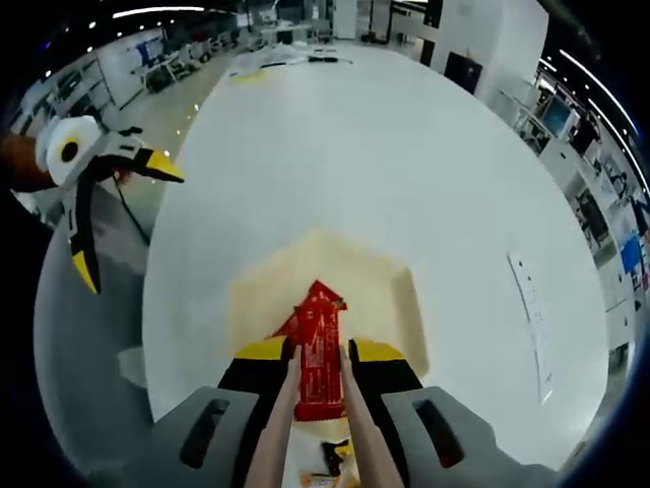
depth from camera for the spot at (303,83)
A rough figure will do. The depth is 55 cm.
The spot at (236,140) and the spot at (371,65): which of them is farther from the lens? the spot at (371,65)
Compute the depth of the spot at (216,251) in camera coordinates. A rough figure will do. Estimated at 26 cm.
